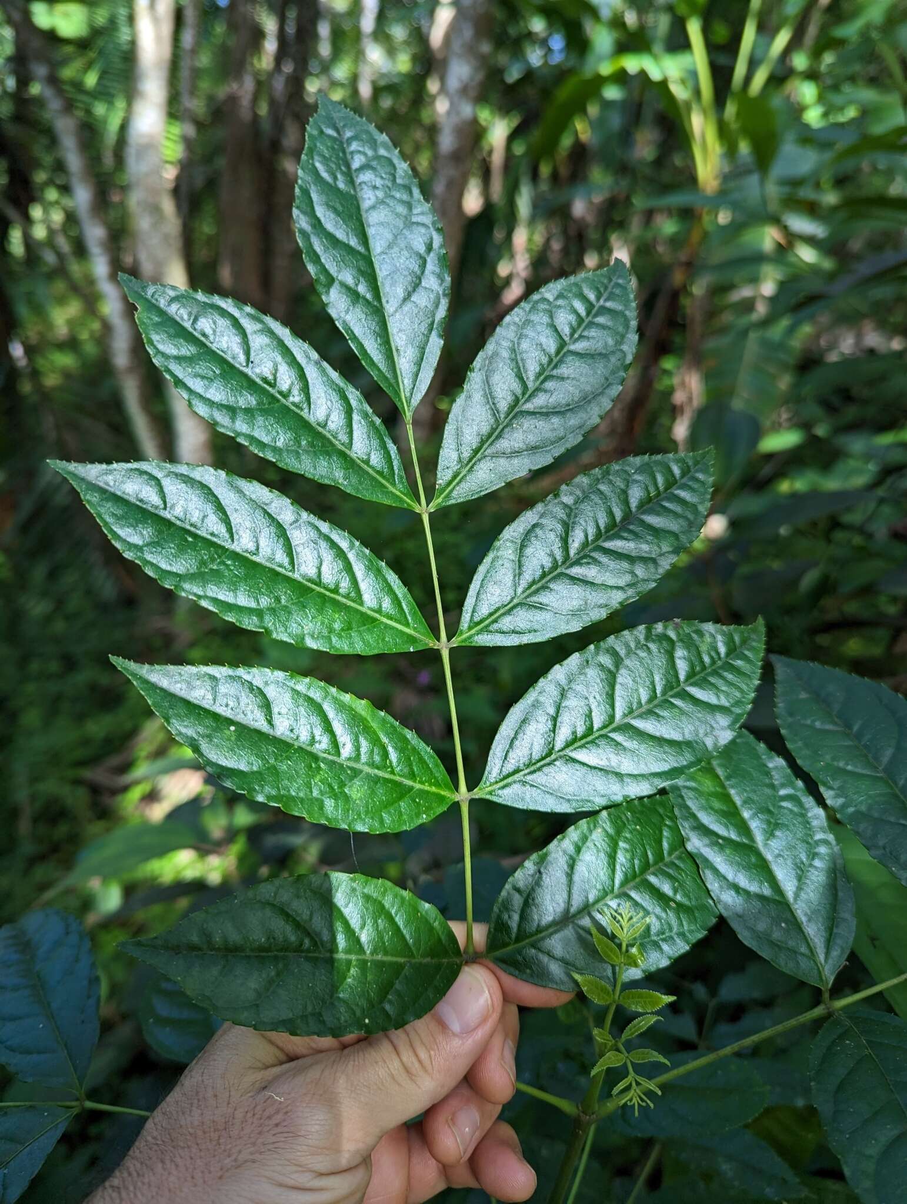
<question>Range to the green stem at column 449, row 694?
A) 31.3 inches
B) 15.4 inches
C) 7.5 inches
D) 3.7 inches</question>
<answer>B) 15.4 inches</answer>
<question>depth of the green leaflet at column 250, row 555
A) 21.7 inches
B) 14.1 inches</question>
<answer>B) 14.1 inches</answer>
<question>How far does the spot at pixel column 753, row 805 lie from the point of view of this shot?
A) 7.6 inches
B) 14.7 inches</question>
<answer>B) 14.7 inches</answer>
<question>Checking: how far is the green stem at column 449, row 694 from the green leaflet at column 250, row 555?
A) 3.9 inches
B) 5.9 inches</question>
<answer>A) 3.9 inches</answer>
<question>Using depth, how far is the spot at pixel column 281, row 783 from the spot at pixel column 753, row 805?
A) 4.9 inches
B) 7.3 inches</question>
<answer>B) 7.3 inches</answer>
